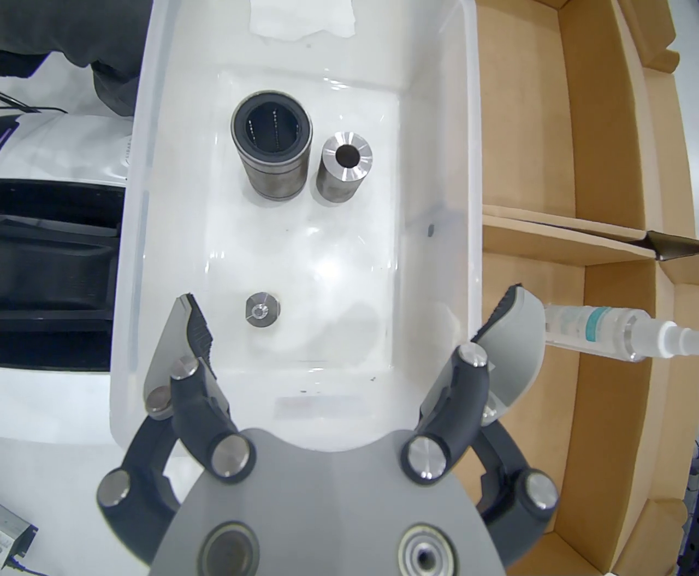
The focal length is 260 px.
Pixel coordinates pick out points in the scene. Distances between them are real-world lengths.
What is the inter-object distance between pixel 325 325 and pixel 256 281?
7.3cm

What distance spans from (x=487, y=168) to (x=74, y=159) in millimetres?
622

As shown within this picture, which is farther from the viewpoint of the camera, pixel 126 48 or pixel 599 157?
pixel 126 48

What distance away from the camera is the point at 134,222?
4.94 inches

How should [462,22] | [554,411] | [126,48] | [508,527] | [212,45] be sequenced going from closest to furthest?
[508,527]
[462,22]
[212,45]
[554,411]
[126,48]

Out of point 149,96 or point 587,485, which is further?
point 587,485

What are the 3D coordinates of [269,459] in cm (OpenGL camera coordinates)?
(-1.6, -4.1, -5.7)

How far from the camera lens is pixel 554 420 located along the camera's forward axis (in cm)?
27.0

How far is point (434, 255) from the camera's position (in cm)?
19.2

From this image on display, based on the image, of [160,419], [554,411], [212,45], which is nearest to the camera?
[160,419]

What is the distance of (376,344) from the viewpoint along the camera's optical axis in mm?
246

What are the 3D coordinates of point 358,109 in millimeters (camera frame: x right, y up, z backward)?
(17, 163, -248)

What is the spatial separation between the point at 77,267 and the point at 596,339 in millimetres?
748

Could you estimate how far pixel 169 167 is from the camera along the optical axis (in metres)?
0.17

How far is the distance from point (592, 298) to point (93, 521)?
0.86 m

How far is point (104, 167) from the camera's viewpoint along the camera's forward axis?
421 mm

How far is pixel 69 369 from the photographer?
1.320 feet

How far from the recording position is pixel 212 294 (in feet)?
0.73

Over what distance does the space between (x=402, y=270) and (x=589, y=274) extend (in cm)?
22.3

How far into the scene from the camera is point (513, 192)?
0.27 metres

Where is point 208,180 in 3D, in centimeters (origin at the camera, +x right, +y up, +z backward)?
(-11.5, 8.5, -22.4)

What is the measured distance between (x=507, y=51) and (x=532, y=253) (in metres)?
0.24
